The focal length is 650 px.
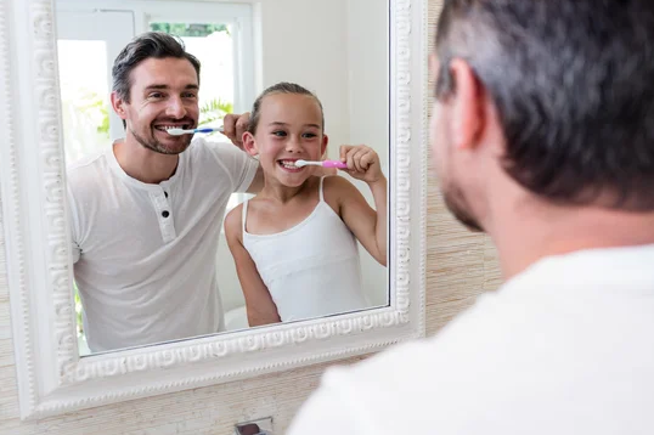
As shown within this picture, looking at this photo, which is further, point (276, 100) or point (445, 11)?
point (276, 100)

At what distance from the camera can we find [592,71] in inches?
16.5

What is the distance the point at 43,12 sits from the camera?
2.56ft

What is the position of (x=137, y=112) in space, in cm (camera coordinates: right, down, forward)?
(-25, -14, 86)

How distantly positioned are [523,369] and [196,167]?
24.6 inches

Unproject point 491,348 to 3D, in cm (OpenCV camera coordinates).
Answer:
(10, 8, 41)

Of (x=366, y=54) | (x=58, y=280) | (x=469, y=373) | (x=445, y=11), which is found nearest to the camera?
(x=469, y=373)

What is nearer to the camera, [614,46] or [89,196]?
[614,46]

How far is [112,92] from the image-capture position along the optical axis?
0.84 meters

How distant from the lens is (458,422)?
40 cm

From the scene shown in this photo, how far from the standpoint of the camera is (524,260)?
0.49 m

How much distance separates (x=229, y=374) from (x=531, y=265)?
23.3 inches

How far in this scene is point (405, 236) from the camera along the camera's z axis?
1.07m

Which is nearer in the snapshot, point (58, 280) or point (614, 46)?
point (614, 46)

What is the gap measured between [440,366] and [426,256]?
2.34 ft

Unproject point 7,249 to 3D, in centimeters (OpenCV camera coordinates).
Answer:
(-39, 4, 81)

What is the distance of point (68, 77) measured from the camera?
0.81 meters

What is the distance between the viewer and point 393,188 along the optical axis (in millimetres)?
1053

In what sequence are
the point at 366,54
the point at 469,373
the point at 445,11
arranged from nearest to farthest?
the point at 469,373 < the point at 445,11 < the point at 366,54

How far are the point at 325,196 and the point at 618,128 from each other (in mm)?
622

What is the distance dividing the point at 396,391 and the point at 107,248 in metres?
0.57

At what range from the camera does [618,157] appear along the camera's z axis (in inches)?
17.0

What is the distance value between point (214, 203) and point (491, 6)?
564 millimetres
